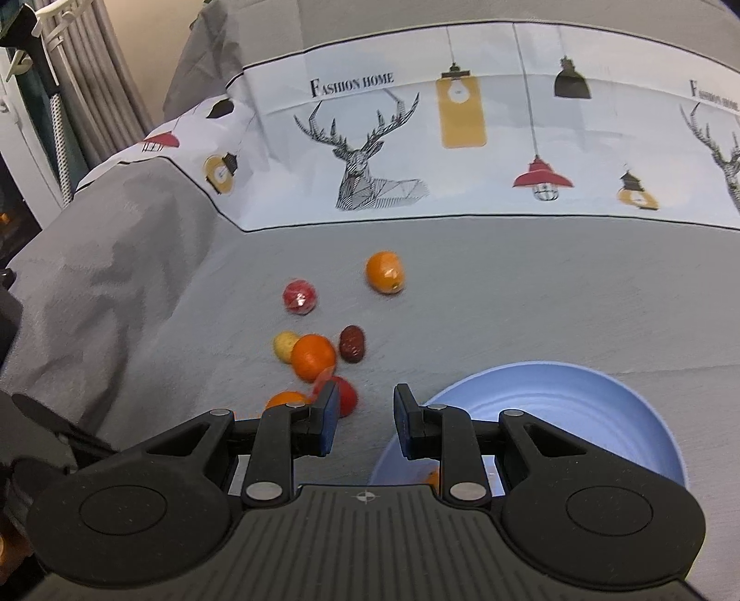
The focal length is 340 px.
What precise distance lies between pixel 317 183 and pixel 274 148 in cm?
11.2

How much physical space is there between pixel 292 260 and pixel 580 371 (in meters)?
0.314

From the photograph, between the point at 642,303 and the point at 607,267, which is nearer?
the point at 642,303

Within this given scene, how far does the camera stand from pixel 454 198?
15.89 inches

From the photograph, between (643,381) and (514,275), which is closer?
(643,381)

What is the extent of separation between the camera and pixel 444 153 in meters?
0.424

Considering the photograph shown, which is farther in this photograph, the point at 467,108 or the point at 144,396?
the point at 467,108

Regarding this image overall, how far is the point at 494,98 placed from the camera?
38.6 cm

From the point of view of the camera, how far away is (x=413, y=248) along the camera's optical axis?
35.7 centimetres

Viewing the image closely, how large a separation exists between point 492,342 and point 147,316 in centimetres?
36.0

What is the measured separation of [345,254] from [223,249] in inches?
7.09

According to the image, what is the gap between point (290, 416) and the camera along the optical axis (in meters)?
0.096

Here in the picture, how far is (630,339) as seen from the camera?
0.723 feet

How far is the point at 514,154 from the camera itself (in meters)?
0.394

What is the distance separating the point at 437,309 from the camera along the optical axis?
294 millimetres

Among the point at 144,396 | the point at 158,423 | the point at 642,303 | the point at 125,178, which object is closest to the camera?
the point at 642,303

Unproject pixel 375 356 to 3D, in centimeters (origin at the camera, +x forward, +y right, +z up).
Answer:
(27.6, 0.6, -3.7)

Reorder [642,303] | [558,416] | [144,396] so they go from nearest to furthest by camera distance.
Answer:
[558,416], [642,303], [144,396]

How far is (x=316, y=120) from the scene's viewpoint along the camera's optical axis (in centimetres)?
47.1

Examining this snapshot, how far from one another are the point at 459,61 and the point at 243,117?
1.141 feet

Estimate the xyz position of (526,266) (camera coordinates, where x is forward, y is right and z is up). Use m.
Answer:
(0.303, 0.151, 0.041)

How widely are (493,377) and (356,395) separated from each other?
95 millimetres

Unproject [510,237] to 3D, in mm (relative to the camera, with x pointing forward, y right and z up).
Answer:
(336, 150, 75)
